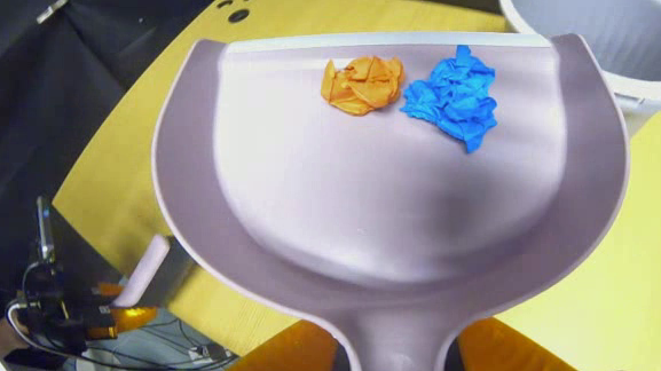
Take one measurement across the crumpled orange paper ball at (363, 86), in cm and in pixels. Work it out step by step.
Actual size: about 3.9 cm
Opposite edges: (321, 86), (401, 86)
Apparent size = 401 - 321 = 80 px
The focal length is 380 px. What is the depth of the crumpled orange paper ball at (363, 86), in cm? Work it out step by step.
Distance = focal length * actual size / apparent size = 380 * 3.9 / 80 = 18.5 cm
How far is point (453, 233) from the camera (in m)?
0.157
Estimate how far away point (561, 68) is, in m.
0.173
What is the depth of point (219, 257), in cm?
13.0
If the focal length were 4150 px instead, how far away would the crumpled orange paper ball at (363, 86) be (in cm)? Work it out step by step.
Distance = focal length * actual size / apparent size = 4150 * 3.9 / 80 = 202.3 cm
